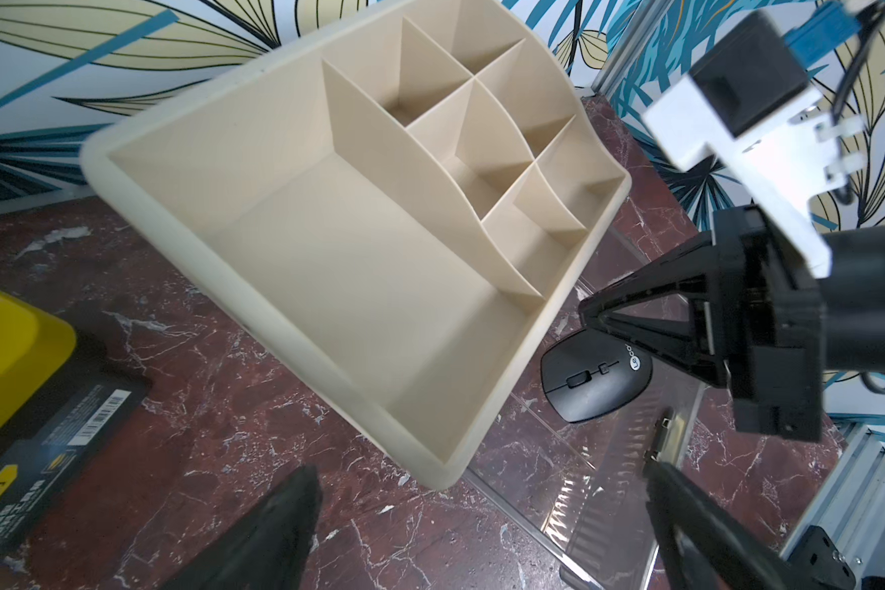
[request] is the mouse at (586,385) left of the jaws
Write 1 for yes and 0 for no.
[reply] 0
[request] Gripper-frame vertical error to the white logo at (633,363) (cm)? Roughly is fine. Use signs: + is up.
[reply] -7
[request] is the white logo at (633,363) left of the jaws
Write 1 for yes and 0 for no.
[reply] 0
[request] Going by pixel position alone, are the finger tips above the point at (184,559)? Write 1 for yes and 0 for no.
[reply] 1
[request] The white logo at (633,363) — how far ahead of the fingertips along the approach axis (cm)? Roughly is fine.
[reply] 13
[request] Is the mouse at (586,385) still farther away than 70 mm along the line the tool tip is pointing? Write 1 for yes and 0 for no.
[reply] 1
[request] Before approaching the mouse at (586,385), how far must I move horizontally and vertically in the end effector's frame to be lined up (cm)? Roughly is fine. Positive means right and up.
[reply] 7, -8
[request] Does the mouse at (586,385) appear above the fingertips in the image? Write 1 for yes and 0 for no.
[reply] 1
